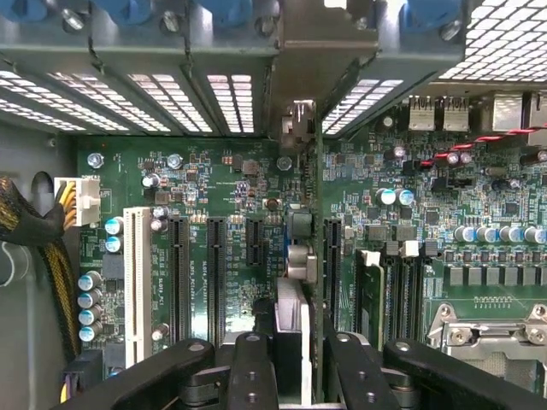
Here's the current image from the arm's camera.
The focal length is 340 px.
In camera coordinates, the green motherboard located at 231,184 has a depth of one hundred eighty-one millimetres.
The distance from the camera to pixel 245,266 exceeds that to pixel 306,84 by eighty-eight millimetres.
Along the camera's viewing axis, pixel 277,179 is one hundred eighty-two millimetres out.
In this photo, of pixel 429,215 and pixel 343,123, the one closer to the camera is pixel 343,123.
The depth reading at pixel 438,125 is one hundred seventy millimetres.
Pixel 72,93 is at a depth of one hundred three millimetres.
